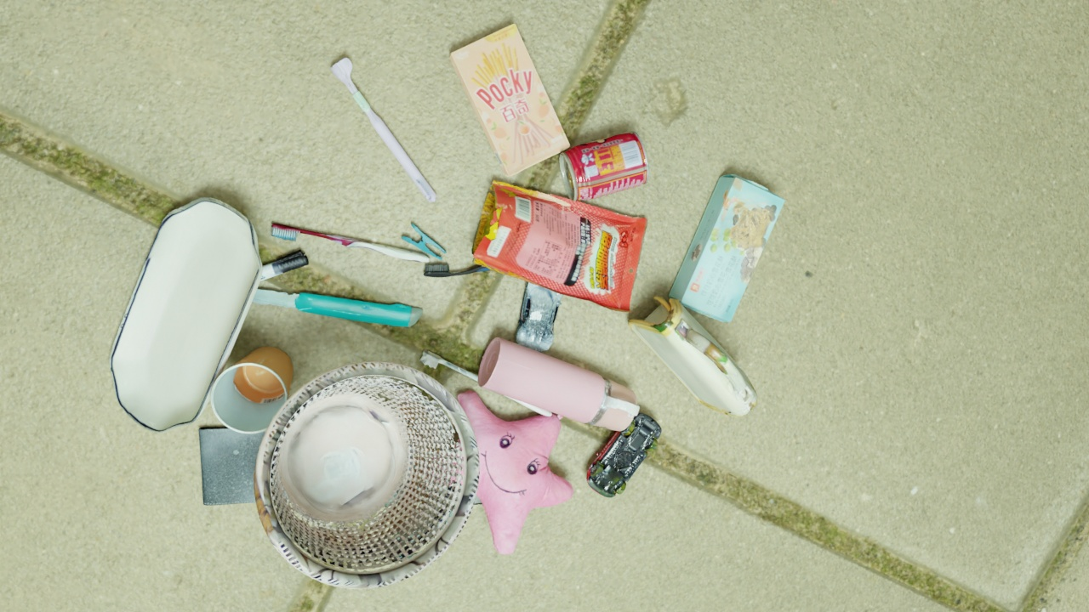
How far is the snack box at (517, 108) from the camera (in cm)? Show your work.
Edges: (481, 38), (539, 163)
Physical size across the line of sight ≈ 16.3 cm
Apparent size = √((539 − 481)² + (163 − 38)²) = 138 px
Focal length ≈ 780 px
Distance = focal length × physical size / apparent size = 780 × 16.3 / 138 = 92.1 cm
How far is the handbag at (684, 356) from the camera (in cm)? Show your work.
Edges: (654, 298), (754, 406)
Physical size across the line of sight ≈ 17.8 cm
Apparent size = √((754 − 654)² + (406 − 298)²) = 147 px
Distance = focal length × physical size / apparent size = 780 × 17.8 / 147 = 94.4 cm
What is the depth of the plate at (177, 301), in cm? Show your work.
Edges: (227, 206), (141, 424)
Physical size across the line of sight ≈ 26.2 cm
Apparent size = √((227 − 141)² + (424 − 206)²) = 234 px
Distance = focal length × physical size / apparent size = 780 × 26.2 / 234 = 87.3 cm
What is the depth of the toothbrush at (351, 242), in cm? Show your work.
Edges: (271, 229), (431, 258)
Physical size across the line of sight ≈ 19.3 cm
Apparent size = √((431 − 271)² + (258 − 229)²) = 163 px
Distance = focal length × physical size / apparent size = 780 × 19.3 / 163 = 92.4 cm
